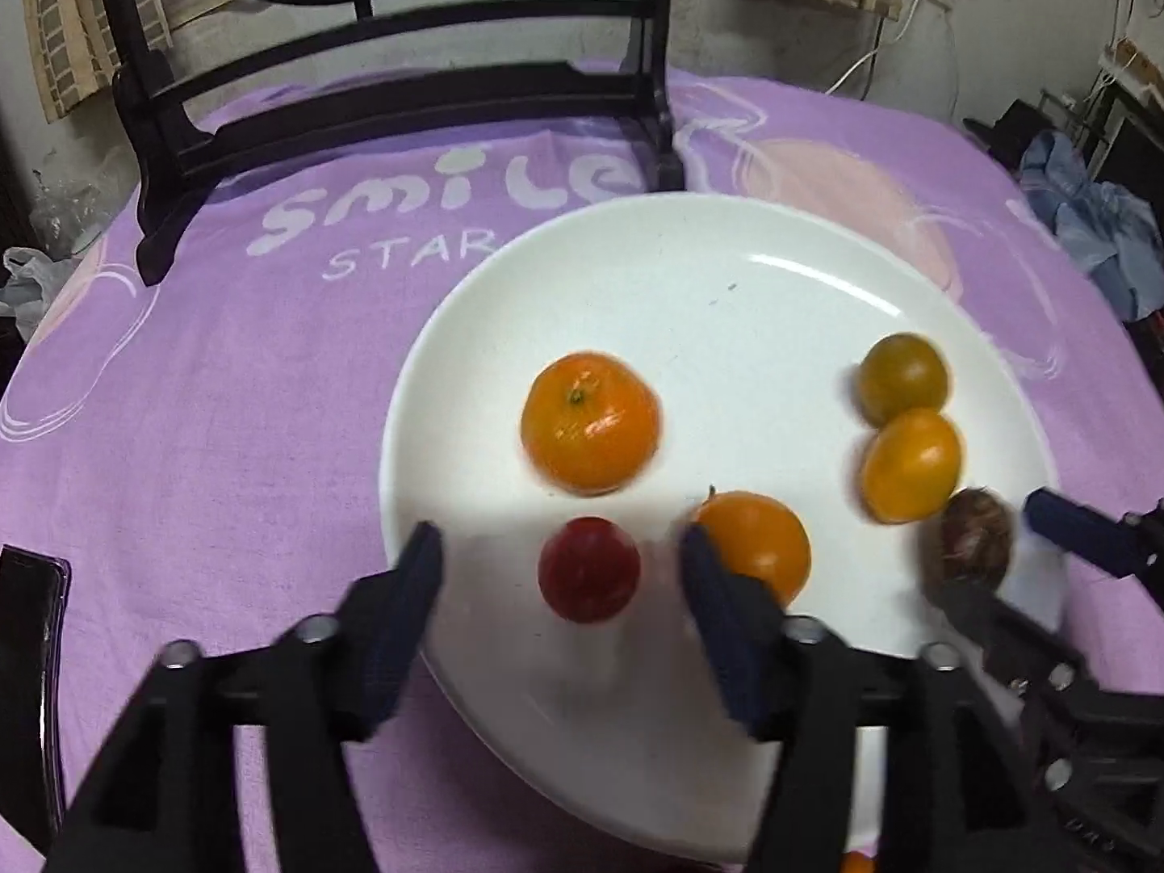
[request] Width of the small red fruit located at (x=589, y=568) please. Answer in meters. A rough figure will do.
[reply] 0.03 metres
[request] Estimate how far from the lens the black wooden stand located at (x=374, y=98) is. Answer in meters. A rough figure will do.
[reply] 0.26 metres
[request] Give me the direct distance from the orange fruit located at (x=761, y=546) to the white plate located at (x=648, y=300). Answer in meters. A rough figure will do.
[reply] 0.12 metres
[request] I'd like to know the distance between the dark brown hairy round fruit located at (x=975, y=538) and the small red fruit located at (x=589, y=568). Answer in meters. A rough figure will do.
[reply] 0.13 metres
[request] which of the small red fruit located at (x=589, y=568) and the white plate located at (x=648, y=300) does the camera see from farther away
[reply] The white plate
